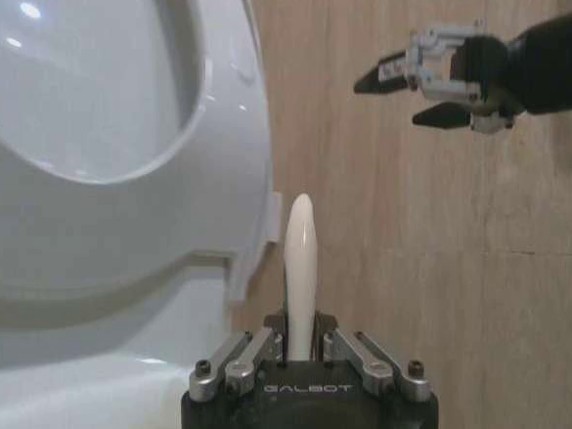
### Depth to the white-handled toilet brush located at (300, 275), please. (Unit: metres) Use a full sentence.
The depth of the white-handled toilet brush located at (300, 275) is 0.174 metres.

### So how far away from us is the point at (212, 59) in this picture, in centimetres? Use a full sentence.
The point at (212, 59) lies at roughly 32.0 centimetres from the camera.

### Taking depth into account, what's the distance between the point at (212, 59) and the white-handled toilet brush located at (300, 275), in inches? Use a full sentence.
The distance separating the point at (212, 59) and the white-handled toilet brush located at (300, 275) is roughly 8.6 inches.

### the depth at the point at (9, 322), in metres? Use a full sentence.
The point at (9, 322) appears at a camera distance of 0.221 metres.

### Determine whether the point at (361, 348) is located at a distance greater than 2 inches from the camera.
Yes.

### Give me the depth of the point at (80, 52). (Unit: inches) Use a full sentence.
The estimated depth of the point at (80, 52) from the camera is 12.0 inches.

